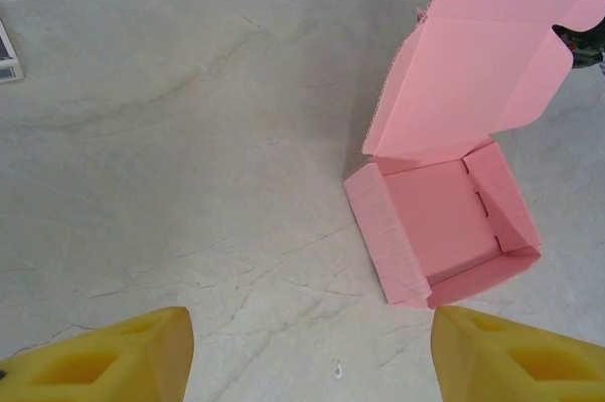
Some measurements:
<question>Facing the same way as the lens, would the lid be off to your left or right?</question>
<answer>right</answer>
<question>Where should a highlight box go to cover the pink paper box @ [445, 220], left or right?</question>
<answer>right</answer>
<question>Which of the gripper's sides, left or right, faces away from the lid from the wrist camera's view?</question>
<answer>left</answer>
